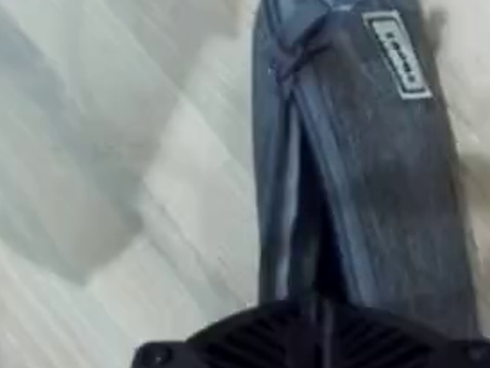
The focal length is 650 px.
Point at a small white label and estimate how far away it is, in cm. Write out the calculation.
Pixel: (385, 22)
Edge pixels: (379, 10), (421, 99)
Apparent span = sqrt((421 - 379)^2 + (99 - 10)^2) = 98 px
Actual span ≈ 3.6 cm
Distance = focal length * actual span / apparent span = 650 * 3.6 / 98 = 23.9 cm
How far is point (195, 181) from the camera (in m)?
0.32
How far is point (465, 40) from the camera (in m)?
0.28
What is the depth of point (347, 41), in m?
0.22
